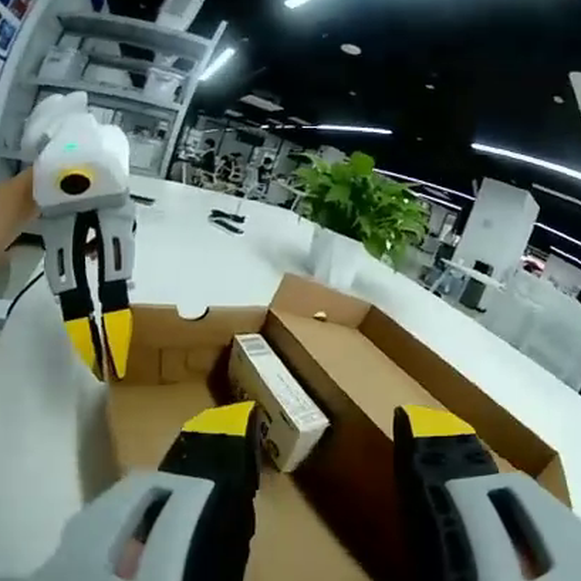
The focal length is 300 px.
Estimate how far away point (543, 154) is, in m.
2.661
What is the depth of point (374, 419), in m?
0.183
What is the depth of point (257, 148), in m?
5.236
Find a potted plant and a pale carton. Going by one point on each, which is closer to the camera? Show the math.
Potted plant: at (362, 206), depth ≈ 67.3 cm
Pale carton: at (277, 382), depth ≈ 22.2 cm
Compare the depths: 22.2 < 67.3
Closer: pale carton
